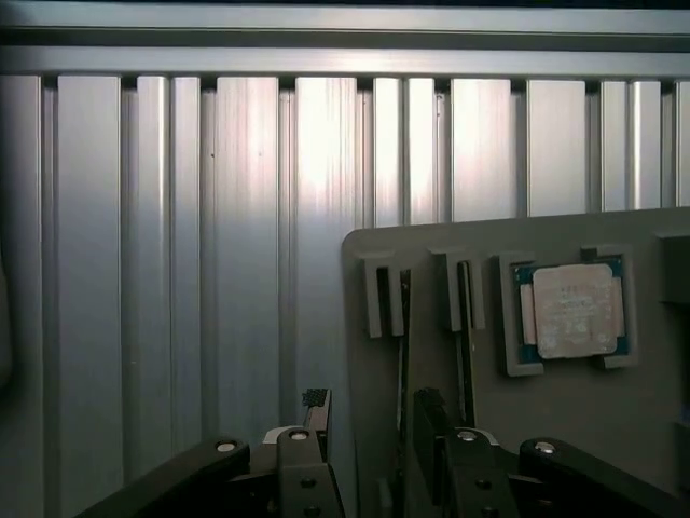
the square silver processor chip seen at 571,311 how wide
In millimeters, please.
39 mm

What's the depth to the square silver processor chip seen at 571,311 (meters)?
0.196 m

